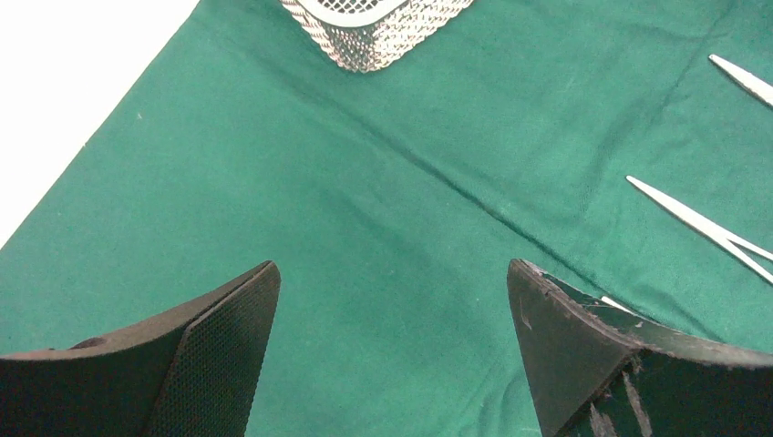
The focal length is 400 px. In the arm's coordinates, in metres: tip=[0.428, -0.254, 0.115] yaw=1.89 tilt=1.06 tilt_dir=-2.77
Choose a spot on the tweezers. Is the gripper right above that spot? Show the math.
Tweezers: pixel (726, 238)
Spot straight below the gripper: (406, 279)
Offset right in the picture ≈ 0.188 m
Offset up in the picture ≈ 0.024 m
Picture right, in the arm's axes = (cos(yaw), sin(yaw)) = (cos(1.89), sin(1.89)) = (-0.314, 0.949)
Picture up, in the arm's axes = (-sin(yaw), cos(yaw)) = (-0.949, -0.314)
Move = offset right × picture right + offset up × picture up = 0.188 × (-0.314, 0.949) + 0.024 × (-0.949, -0.314) = (-0.082, 0.171) m
Goal = tip + move = (0.428, -0.254) + (-0.082, 0.171) = (0.346, -0.083) m
Length of the move = √((-0.082)² + 0.171²) = 0.190 m
Lined up (within 0.02 m)? 0.190 ≥ 0.02, so no
